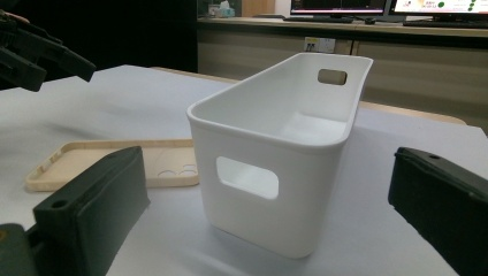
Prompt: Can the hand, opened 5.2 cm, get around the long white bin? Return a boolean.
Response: False

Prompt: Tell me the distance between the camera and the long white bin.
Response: 31.0 cm.

